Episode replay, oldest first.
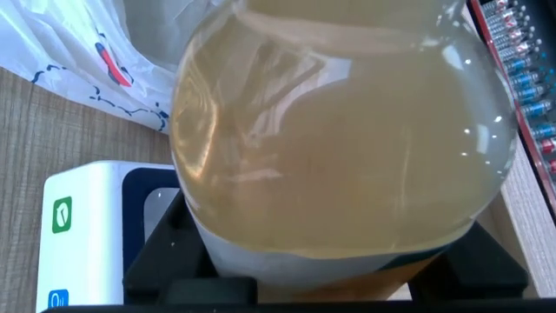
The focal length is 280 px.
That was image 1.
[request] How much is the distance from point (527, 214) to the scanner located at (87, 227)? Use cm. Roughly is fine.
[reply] 31 cm
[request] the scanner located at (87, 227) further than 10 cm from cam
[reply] yes
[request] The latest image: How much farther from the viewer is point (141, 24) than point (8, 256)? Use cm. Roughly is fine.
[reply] 11 cm
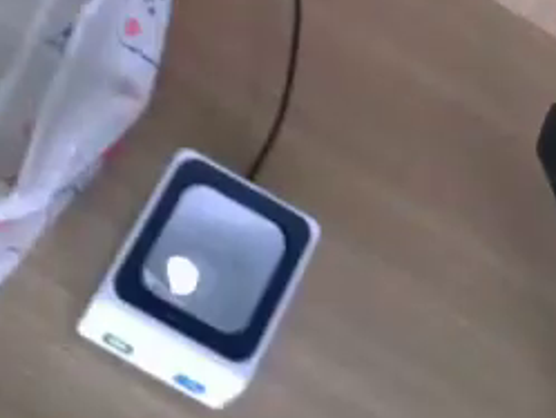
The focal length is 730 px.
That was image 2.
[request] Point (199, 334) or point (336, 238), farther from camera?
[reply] point (336, 238)
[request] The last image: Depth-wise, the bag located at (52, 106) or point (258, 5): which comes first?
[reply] the bag located at (52, 106)
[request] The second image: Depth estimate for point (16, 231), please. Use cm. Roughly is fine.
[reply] 40 cm
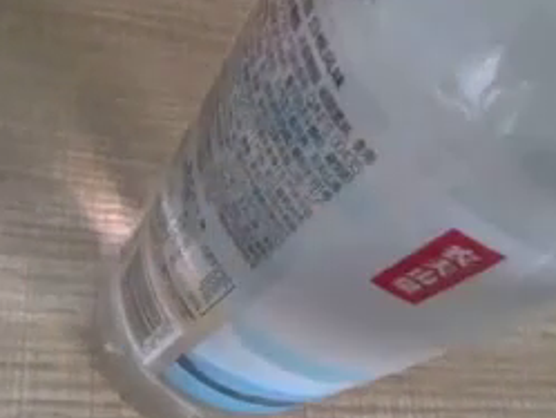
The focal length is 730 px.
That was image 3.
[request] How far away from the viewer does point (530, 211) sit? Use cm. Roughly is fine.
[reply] 8 cm
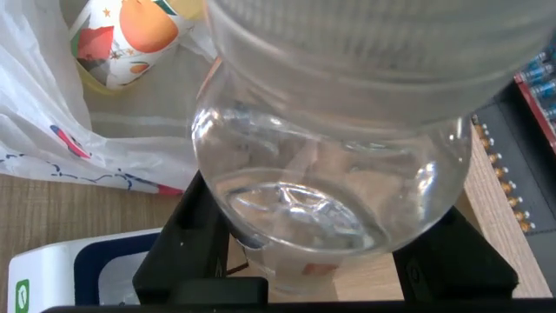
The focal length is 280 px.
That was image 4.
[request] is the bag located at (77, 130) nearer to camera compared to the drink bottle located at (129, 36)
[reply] yes
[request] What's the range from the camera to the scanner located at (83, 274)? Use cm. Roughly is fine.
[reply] 15 cm
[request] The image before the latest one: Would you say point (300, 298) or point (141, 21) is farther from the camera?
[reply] point (141, 21)
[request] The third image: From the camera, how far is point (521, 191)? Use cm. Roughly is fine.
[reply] 7 cm
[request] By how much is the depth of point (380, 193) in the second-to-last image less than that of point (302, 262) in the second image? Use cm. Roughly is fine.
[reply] 33 cm
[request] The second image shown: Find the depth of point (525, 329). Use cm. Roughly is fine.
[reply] 51 cm
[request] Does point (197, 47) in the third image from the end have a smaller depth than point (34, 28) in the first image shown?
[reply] no
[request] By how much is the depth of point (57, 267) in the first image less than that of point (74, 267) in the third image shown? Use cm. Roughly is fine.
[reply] 6 cm
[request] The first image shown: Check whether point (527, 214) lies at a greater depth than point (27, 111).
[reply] yes
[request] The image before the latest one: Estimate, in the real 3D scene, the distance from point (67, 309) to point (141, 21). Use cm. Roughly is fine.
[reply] 10 cm
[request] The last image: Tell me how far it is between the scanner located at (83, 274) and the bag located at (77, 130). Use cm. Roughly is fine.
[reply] 9 cm
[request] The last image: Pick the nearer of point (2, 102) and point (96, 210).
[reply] point (2, 102)
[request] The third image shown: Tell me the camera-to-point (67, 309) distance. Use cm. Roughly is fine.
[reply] 19 cm
